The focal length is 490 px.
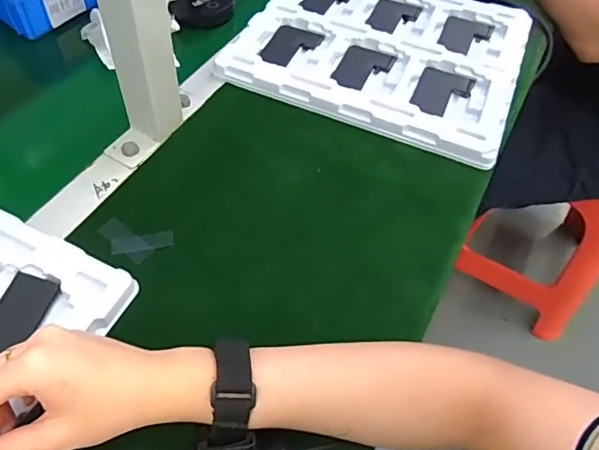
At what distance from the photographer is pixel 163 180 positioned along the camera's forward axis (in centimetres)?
45.5

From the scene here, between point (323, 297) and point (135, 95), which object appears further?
point (135, 95)

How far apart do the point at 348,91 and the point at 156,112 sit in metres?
0.203

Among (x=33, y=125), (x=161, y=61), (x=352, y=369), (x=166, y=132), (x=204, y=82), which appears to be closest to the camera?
(x=352, y=369)

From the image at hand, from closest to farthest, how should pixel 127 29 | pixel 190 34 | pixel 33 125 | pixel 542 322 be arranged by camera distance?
pixel 127 29, pixel 190 34, pixel 33 125, pixel 542 322

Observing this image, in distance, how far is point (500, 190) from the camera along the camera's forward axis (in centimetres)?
82.5

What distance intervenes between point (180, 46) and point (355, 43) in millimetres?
227

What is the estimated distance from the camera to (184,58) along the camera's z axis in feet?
2.069

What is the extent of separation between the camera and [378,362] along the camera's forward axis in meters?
0.323

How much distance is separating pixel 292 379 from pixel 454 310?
1.076 metres

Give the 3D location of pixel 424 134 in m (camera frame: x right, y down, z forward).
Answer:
(0.124, -0.092, 0.500)

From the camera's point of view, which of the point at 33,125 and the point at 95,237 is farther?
the point at 33,125

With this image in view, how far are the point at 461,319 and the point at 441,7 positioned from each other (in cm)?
88.0

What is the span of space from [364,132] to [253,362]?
11.37 inches

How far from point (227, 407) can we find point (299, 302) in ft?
0.381

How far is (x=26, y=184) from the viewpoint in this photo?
938 mm

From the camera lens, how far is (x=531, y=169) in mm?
787

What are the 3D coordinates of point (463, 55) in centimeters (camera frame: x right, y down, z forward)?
(18.7, -19.8, 57.3)

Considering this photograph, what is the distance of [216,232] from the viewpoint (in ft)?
1.400

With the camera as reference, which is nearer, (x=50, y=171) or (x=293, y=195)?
(x=293, y=195)

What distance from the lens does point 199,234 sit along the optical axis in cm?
42.5

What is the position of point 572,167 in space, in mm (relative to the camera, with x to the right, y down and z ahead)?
(413, -91, 778)

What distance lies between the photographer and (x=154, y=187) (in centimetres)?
45.1
